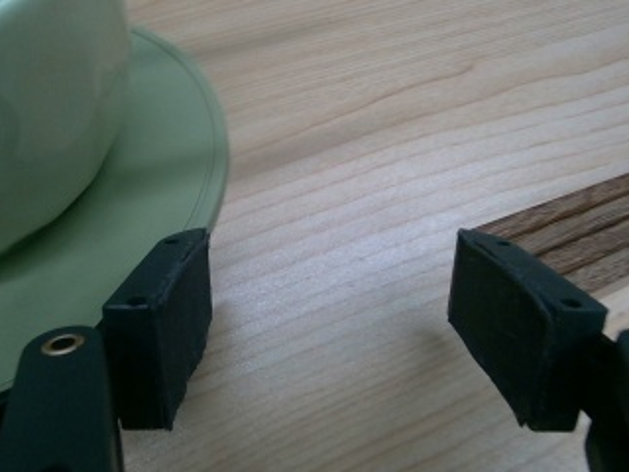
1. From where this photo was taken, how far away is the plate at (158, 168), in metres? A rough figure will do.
0.13 m
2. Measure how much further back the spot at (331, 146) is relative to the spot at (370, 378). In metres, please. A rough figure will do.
0.04 m
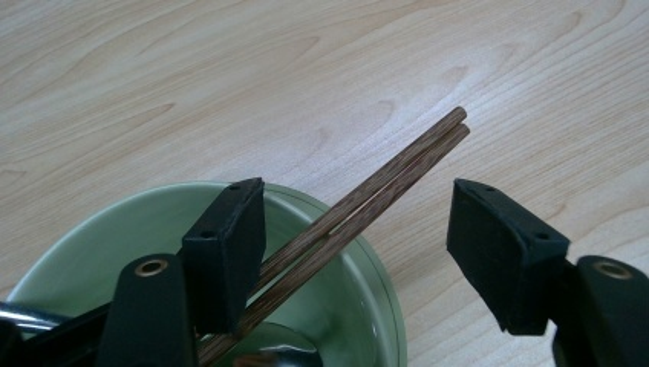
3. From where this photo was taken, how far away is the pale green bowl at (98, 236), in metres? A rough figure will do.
0.11 m
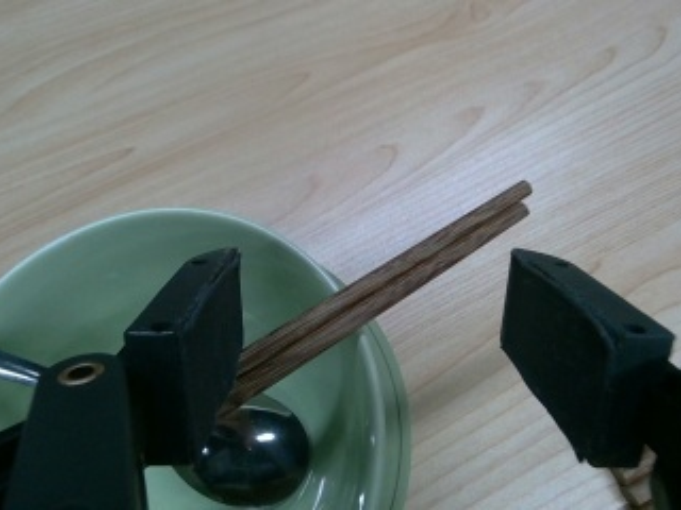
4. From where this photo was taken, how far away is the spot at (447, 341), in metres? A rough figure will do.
0.19 m
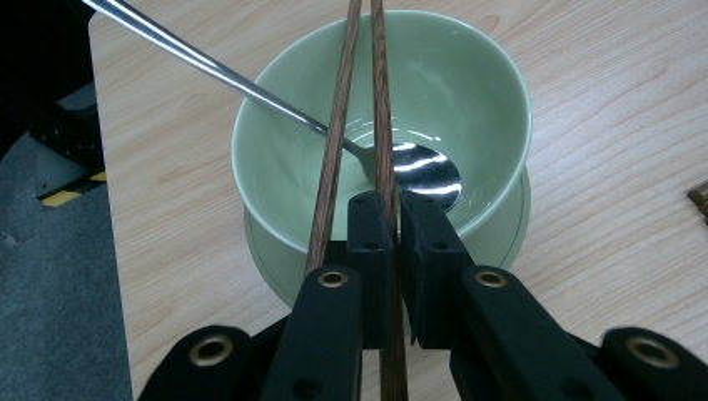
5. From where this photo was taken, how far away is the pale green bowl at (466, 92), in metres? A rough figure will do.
0.17 m
